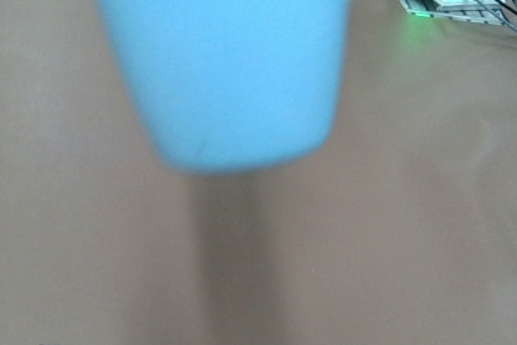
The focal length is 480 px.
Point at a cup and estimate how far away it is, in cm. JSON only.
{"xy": [220, 9], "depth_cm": 13.6}
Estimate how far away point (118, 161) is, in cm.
54.8
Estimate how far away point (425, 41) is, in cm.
81.2
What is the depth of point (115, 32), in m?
0.148
